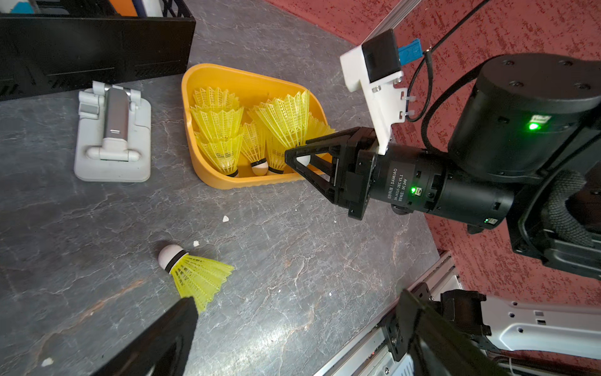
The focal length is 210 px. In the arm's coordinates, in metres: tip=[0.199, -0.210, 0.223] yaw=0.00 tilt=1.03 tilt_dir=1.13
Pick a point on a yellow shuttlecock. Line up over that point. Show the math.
Yellow shuttlecock: pixel (199, 274)
Going straight down, the gripper lands at: (203, 295)
Offset right in the picture ≈ -0.009 m
Offset up in the picture ≈ 0.019 m
Picture right, in the arm's axes = (cos(yaw), sin(yaw)) = (cos(0.00), sin(0.00)) = (1.000, 0.000)
Picture up, in the arm's axes = (-sin(yaw), cos(yaw)) = (0.000, 1.000)
Move = offset right * picture right + offset up * picture up = -0.009 * (1.000, 0.000) + 0.019 * (0.000, 1.000) = (-0.009, 0.019) m
Target = tip + move = (0.199, -0.210) + (-0.009, 0.019) = (0.190, -0.191) m
Length of the move = sqrt((-0.009)^2 + 0.019^2) = 0.021 m
Lined up already (within 0.02 m)? 0.021 >= 0.02, so no
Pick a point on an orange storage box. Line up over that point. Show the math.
Orange storage box: pixel (253, 88)
Going straight down, the gripper lands at: (203, 295)
Offset right in the picture ≈ 0.027 m
Offset up in the picture ≈ 0.288 m
Picture right, in the arm's axes = (cos(yaw), sin(yaw)) = (cos(0.00), sin(0.00)) = (1.000, 0.000)
Picture up, in the arm's axes = (-sin(yaw), cos(yaw)) = (0.000, 1.000)
Move = offset right * picture right + offset up * picture up = 0.027 * (1.000, 0.000) + 0.288 * (0.000, 1.000) = (0.027, 0.288) m
Target = tip + move = (0.199, -0.210) + (0.027, 0.288) = (0.226, 0.078) m
Length of the move = sqrt(0.027^2 + 0.288^2) = 0.289 m
Lined up already (within 0.02 m)? 0.289 >= 0.02, so no
